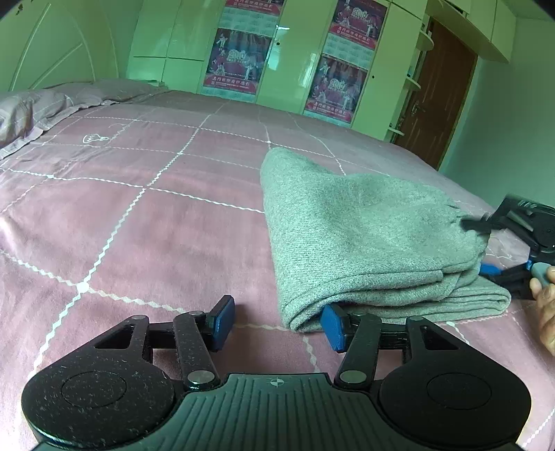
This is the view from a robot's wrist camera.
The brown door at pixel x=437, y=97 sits 2.07 m from the camera.
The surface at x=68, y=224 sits 0.17 m from the camera.
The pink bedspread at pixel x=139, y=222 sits 0.20 m from the camera.
